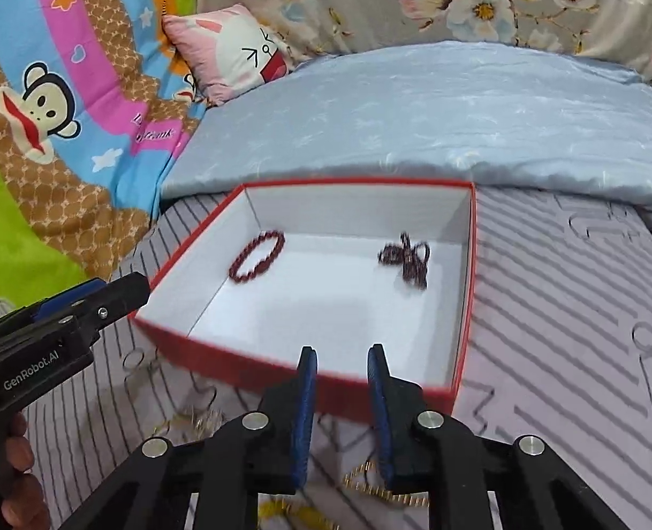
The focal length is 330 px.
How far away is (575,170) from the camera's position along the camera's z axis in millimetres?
289

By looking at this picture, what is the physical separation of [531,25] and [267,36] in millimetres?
860

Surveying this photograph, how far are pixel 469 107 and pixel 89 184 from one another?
2.102 feet

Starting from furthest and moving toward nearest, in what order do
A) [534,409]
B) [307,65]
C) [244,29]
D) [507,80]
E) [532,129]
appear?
[307,65]
[244,29]
[507,80]
[532,129]
[534,409]

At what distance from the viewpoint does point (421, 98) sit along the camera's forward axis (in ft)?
1.735

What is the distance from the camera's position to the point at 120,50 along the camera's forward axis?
545 mm

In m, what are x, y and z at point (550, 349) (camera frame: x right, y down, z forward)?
(0.155, 0.058, 0.187)

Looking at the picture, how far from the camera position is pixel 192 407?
222mm

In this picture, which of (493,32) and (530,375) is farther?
(493,32)

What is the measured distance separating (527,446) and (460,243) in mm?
241

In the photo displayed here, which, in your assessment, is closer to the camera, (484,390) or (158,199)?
(484,390)

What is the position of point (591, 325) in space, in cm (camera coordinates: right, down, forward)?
(19.7, 4.4, 18.6)

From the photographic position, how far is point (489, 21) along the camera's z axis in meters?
0.733

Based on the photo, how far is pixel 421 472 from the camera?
61 millimetres

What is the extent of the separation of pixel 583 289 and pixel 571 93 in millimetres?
580

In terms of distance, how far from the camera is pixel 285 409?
0.083 meters

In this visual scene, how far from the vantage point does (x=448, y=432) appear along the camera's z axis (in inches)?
2.66
